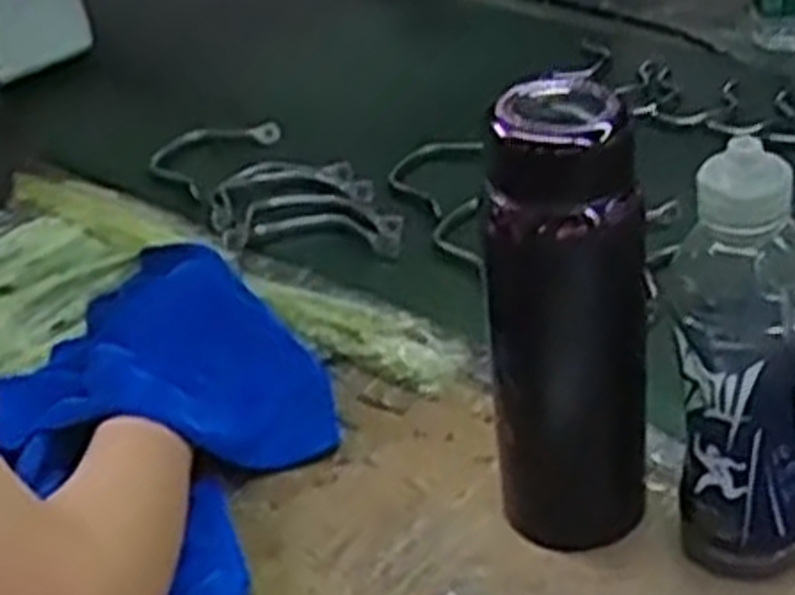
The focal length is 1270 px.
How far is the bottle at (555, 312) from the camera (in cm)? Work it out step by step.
Edges: (564, 75), (564, 550)
Physical span ≈ 23.5 cm
Apparent span = 550 - 75 = 475 px
Distance = focal length * physical span / apparent span = 1270 * 23.5 / 475 = 62.8 cm
